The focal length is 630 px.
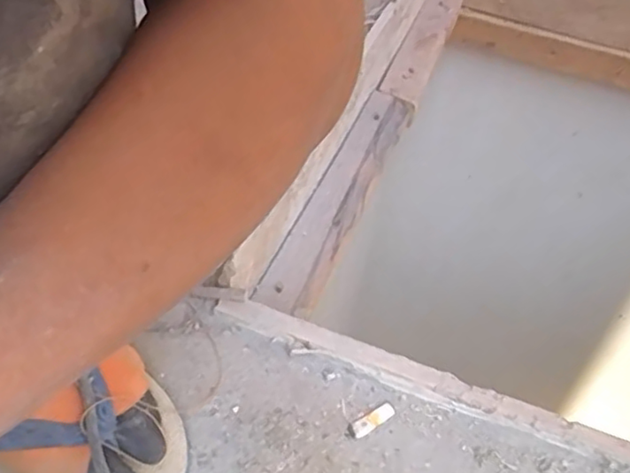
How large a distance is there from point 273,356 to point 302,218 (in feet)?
0.625

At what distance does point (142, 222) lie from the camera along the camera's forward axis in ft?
0.616

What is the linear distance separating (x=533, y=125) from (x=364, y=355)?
0.886m

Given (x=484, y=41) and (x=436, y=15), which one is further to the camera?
(x=484, y=41)

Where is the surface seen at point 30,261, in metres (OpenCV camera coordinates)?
(-0.083, 0.007, 0.182)

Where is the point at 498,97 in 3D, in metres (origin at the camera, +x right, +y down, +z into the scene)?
(0.346, -0.262, 1.184)

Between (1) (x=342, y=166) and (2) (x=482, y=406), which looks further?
(1) (x=342, y=166)

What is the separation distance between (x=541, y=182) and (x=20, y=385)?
129.1cm

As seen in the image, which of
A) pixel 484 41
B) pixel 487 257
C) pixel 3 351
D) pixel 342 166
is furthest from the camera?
pixel 487 257

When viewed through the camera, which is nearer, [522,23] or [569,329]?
[522,23]

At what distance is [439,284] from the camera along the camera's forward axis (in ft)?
5.411

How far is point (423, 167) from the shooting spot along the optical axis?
55.96 inches

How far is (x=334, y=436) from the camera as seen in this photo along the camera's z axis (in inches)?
17.81

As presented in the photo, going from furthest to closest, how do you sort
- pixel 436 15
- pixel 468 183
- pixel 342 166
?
pixel 468 183
pixel 436 15
pixel 342 166

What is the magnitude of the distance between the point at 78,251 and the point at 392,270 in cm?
151.6

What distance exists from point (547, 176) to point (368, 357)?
978 millimetres

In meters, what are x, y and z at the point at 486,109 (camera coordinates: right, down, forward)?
(0.333, -0.248, 1.220)

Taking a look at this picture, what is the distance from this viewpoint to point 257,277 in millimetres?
590

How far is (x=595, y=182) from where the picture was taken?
1.272 metres

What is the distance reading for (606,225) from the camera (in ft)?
4.373

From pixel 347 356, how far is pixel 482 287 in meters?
1.190

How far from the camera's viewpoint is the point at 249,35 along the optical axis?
18.7 centimetres

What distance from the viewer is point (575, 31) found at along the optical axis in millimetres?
1022
